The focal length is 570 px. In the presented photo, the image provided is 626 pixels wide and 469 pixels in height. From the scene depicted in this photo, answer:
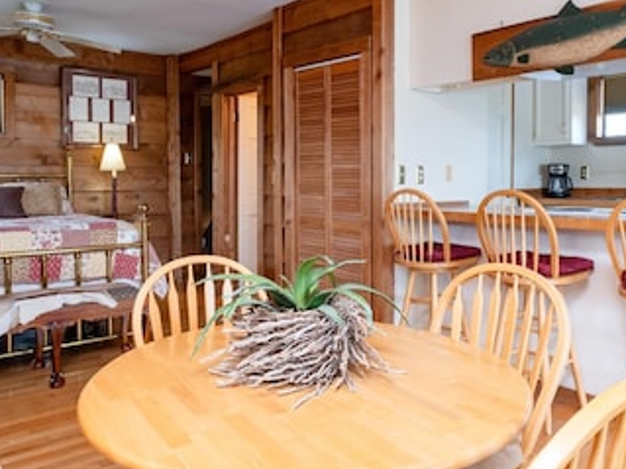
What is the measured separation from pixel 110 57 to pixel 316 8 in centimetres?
284

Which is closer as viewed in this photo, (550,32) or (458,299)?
(458,299)

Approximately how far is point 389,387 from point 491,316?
0.58m

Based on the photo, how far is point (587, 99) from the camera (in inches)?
193

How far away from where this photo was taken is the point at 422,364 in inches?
57.8

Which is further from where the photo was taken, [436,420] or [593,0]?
[593,0]

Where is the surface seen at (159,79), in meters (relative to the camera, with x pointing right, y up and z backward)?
(-1.69, 1.74, -6.29)

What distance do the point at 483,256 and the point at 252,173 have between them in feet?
11.0

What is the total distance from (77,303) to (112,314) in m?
0.22

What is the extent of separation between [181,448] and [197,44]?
529 centimetres

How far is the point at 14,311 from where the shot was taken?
3266 millimetres

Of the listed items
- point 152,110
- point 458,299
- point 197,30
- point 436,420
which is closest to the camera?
point 436,420

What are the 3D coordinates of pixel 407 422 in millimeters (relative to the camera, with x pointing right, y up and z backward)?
(185, -363, -1132)

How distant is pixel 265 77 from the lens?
4921 millimetres

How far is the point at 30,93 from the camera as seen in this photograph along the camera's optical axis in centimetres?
554

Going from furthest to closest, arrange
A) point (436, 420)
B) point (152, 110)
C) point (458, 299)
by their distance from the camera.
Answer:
point (152, 110)
point (458, 299)
point (436, 420)

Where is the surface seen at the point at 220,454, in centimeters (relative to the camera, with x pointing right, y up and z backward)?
(-16, -38, -103)

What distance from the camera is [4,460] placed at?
2.52 metres

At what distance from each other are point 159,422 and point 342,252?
293cm

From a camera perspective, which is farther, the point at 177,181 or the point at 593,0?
the point at 177,181

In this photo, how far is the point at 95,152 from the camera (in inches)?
233

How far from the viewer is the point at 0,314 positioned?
3240 millimetres

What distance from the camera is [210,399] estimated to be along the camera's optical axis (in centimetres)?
127
